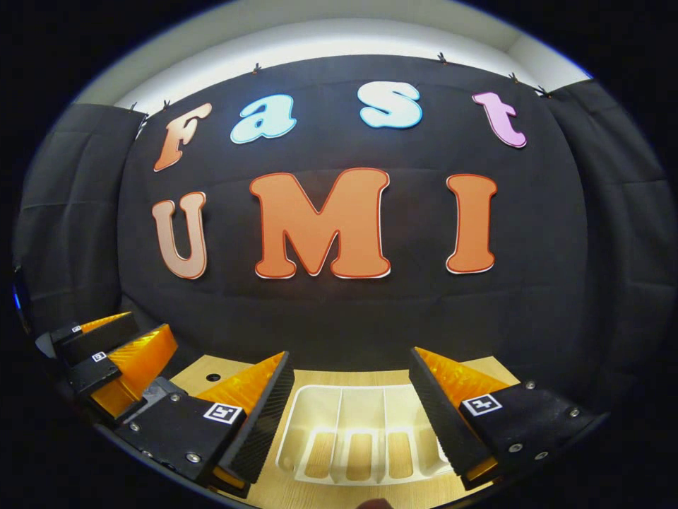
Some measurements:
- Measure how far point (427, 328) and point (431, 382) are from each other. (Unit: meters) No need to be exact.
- 0.56 meters.
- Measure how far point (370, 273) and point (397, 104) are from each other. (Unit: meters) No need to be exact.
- 0.55 meters.
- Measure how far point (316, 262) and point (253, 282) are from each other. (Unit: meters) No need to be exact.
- 0.20 meters.
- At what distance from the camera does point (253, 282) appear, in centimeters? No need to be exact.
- 60 centimeters.
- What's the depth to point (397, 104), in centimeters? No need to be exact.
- 49 centimeters.
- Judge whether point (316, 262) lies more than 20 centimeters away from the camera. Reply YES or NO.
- YES.
